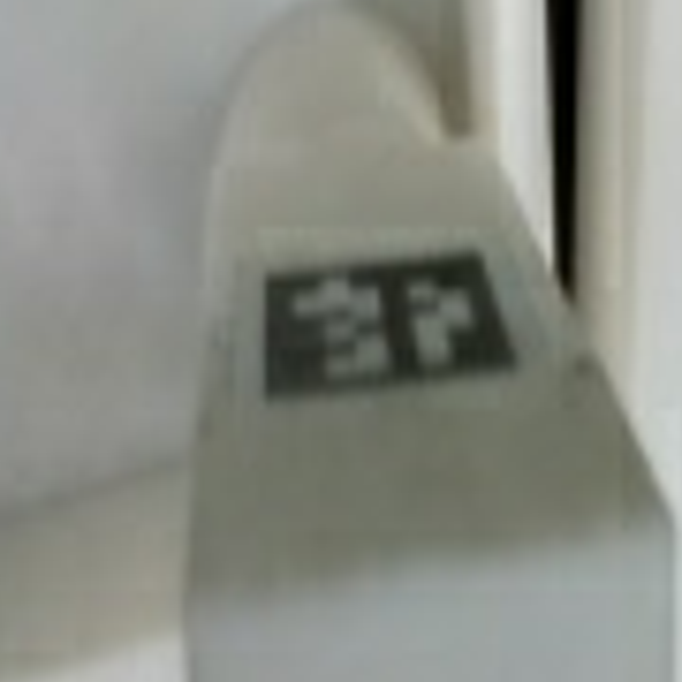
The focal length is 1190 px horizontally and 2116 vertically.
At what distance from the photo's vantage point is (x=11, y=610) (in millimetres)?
172

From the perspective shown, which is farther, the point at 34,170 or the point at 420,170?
the point at 34,170

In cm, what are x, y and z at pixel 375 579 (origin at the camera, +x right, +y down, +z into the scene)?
(0.2, 0.8, 7.1)

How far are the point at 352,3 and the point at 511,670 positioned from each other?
10.0 centimetres

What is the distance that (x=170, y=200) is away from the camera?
170 mm

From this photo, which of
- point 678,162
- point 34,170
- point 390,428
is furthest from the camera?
point 34,170

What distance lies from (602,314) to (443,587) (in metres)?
0.089

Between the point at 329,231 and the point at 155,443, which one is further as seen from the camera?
the point at 155,443

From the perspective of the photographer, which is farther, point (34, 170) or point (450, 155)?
point (34, 170)

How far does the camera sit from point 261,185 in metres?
0.132

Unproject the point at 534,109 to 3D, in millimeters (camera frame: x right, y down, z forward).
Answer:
(25, -17, 152)

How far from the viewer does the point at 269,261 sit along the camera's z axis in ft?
0.375

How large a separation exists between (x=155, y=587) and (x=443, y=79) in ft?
0.185

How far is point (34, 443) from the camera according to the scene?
17.7 centimetres

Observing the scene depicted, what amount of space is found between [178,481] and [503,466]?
0.107 meters

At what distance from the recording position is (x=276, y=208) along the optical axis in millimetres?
126

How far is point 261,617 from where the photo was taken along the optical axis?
70 millimetres

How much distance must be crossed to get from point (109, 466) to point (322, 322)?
3.30 inches

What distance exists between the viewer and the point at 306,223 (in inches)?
4.78

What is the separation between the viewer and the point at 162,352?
175mm

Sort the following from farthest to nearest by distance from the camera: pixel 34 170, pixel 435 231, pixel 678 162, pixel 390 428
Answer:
pixel 34 170
pixel 678 162
pixel 435 231
pixel 390 428

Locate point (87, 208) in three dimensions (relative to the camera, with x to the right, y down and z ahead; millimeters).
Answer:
(-34, -10, 169)
